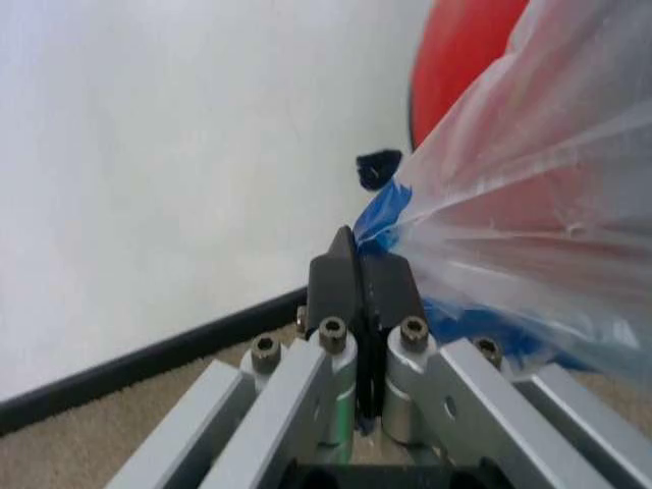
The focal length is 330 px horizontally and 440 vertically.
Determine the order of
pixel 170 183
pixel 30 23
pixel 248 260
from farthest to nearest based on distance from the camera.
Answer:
pixel 248 260 → pixel 170 183 → pixel 30 23

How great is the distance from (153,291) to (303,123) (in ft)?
0.877

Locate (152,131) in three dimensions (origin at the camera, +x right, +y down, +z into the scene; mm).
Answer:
(-183, -92, 352)

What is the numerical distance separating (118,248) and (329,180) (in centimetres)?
27.2

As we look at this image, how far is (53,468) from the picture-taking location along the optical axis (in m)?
0.466

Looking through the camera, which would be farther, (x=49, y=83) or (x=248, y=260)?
(x=248, y=260)

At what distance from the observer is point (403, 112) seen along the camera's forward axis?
42.1 cm

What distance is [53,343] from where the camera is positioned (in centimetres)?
45.0

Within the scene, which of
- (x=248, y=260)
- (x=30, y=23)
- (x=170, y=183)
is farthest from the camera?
(x=248, y=260)

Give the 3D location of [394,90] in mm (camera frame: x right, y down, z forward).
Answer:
(86, -144, 403)

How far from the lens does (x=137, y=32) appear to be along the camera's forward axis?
1.002ft

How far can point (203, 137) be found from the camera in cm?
36.9

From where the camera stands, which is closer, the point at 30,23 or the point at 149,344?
the point at 30,23

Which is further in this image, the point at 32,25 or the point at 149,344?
the point at 149,344

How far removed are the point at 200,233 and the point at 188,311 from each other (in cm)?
10.8

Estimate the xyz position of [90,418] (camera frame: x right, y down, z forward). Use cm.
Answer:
(-35.6, 19.5, 50.1)

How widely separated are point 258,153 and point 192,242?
12.8 centimetres

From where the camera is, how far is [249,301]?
507 millimetres

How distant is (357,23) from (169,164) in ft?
0.781

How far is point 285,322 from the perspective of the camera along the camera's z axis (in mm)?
539

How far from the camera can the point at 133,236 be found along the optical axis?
40.5 cm

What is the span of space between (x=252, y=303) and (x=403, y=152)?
0.915 ft

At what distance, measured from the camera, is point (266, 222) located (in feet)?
1.464
